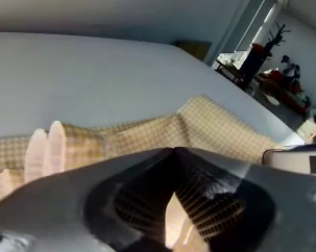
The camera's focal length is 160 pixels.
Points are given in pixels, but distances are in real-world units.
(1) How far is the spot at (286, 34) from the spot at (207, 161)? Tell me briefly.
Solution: I get 5424 millimetres.
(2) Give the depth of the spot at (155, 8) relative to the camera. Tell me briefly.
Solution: Roughly 528 millimetres.
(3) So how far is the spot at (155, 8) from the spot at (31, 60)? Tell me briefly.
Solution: I'd say 529 millimetres.
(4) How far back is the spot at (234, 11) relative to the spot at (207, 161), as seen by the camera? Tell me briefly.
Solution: The gap is 964 millimetres.
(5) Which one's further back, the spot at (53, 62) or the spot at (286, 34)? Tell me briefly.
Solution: My answer is the spot at (286, 34).
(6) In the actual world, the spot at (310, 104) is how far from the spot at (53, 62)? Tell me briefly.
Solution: I get 5931 millimetres.
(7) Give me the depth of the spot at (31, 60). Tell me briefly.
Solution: About 227 millimetres.
